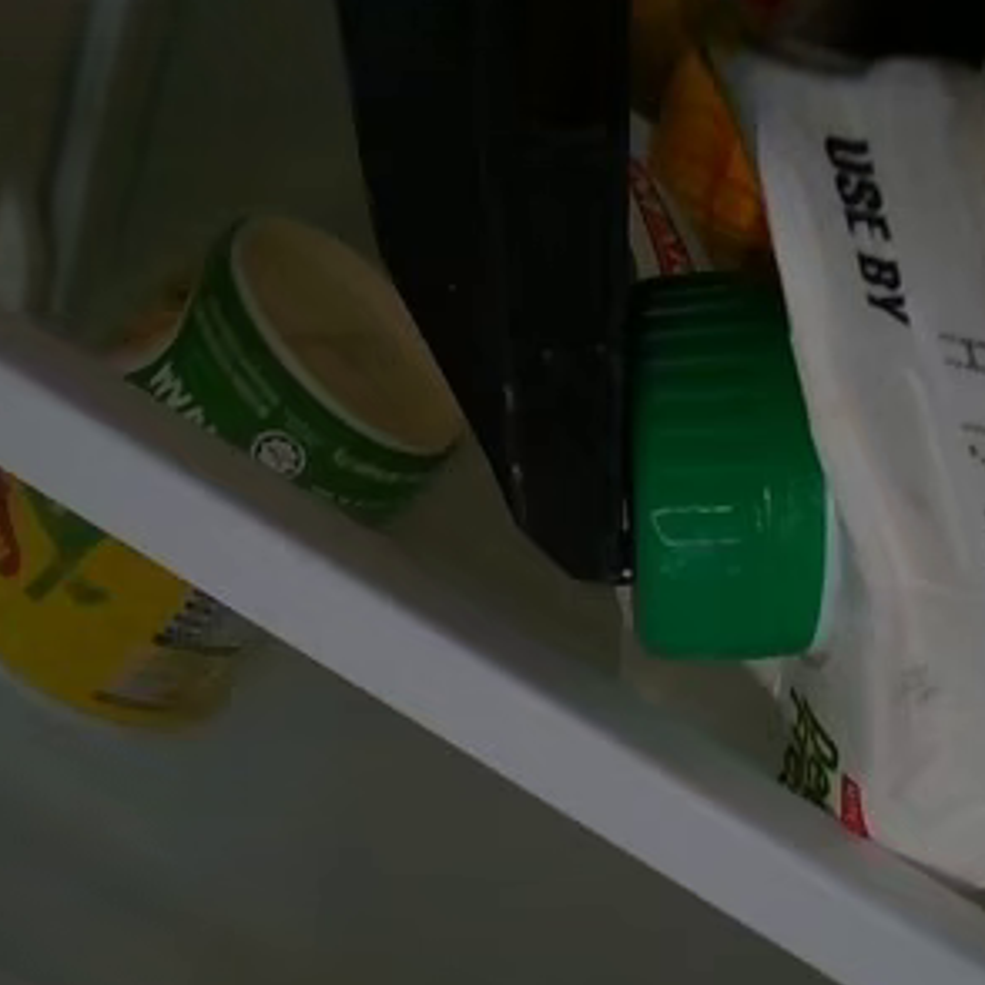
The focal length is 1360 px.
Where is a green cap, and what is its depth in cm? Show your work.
Location: (728, 470)
Opposite edges: (727, 275), (733, 657)
Size in the image = sqrt((733 - 727)^2 + (657 - 275)^2) = 382 px
Physical size ≈ 2.5 cm
Depth = focal length * physical size / size in the image = 1360 * 2.5 / 382 = 8.9 cm
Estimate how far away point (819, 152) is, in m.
0.070
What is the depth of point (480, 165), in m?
0.070
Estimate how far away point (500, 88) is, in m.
0.067
